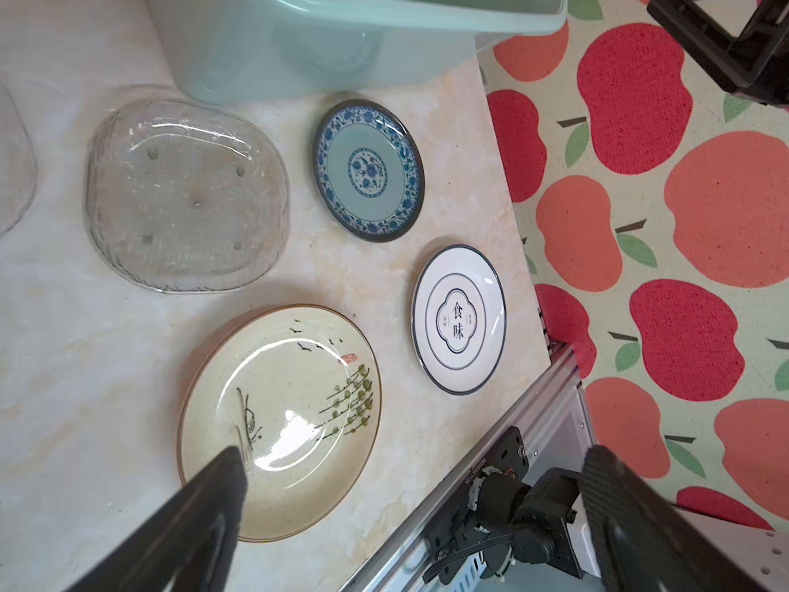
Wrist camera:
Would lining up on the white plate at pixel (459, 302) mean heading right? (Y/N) Y.
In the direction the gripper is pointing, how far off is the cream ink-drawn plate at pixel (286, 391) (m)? Close to 0.198 m.
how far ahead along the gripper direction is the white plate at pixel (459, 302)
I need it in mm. 365 mm from the fingertips.
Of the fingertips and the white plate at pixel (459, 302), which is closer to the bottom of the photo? The fingertips are closer to the bottom edge than the white plate at pixel (459, 302).
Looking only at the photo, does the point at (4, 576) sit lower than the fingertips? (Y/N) Y.
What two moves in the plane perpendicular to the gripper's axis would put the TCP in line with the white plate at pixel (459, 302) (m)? To line the gripper up with the white plate at pixel (459, 302) in its own frame, it should move 0.064 m right and 0.205 m down.
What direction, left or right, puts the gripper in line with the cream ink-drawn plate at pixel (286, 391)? Pretty sure it's left.
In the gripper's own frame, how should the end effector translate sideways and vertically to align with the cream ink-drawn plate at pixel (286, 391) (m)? It's 0.117 m left and 0.181 m down in the gripper's frame.
